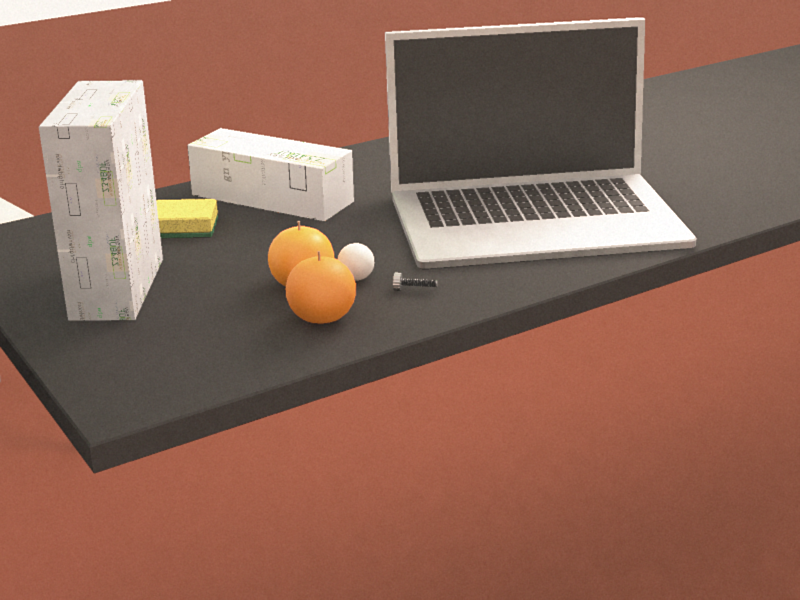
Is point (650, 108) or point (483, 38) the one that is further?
point (650, 108)

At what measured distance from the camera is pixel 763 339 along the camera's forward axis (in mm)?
2856

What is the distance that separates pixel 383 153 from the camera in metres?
1.730

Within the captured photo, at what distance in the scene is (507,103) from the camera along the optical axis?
155.3 cm

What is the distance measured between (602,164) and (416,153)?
23.9cm

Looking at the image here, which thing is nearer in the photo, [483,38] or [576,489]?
[483,38]

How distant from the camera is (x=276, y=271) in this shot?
4.350 feet

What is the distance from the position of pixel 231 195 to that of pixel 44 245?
0.778 feet

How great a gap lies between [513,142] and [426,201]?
0.137m

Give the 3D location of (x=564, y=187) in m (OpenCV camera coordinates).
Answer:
(0.204, -0.140, 1.571)

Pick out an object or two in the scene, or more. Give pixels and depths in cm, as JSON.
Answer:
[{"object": "ball", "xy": [357, 260], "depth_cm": 134.5}, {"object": "box", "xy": [272, 173], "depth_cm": 152.6}]

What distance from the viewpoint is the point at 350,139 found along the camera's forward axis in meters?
4.137

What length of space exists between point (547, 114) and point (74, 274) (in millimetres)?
622

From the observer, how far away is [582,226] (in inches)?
57.47

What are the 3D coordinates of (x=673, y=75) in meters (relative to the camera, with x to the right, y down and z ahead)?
(0.440, -0.361, 2.034)

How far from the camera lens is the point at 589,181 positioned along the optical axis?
5.199 ft

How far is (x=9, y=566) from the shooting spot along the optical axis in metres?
2.176

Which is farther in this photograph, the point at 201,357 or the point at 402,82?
the point at 402,82
